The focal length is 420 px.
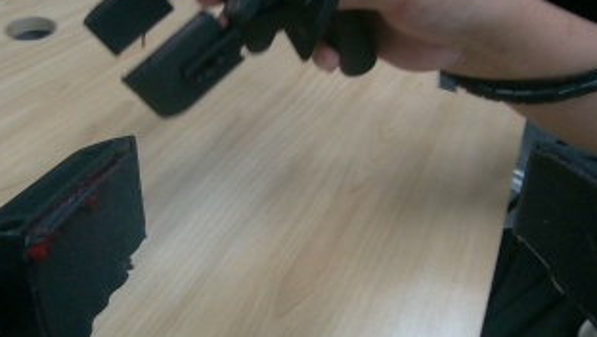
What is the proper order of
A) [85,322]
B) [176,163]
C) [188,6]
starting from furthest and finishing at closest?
1. [188,6]
2. [176,163]
3. [85,322]

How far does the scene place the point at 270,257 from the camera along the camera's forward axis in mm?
312

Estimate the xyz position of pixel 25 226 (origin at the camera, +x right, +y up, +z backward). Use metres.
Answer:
(-0.039, -0.008, -0.058)

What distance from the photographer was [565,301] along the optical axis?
0.37 m

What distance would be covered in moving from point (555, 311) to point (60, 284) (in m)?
0.41

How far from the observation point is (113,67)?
16.60 inches

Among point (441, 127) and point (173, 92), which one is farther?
point (441, 127)

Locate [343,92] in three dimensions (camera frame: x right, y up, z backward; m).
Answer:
(0.050, 0.084, -0.457)

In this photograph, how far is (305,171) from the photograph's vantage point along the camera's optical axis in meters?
0.37

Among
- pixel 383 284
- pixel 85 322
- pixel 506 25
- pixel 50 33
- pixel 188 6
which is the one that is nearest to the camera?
pixel 85 322

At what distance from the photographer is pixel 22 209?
0.204ft

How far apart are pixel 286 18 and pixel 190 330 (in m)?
0.21

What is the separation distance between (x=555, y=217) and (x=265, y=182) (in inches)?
11.22

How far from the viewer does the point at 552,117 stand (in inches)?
10.59

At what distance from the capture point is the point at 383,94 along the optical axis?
0.47 metres

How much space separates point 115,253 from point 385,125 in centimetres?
37.8

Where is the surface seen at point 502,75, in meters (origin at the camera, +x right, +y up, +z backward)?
(0.120, 0.055, -0.243)

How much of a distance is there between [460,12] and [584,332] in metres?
0.28

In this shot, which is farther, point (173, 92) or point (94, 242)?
point (173, 92)

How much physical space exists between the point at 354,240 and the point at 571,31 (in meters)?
0.20

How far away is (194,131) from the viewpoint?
15.01 inches

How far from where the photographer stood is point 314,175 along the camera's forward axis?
0.37m
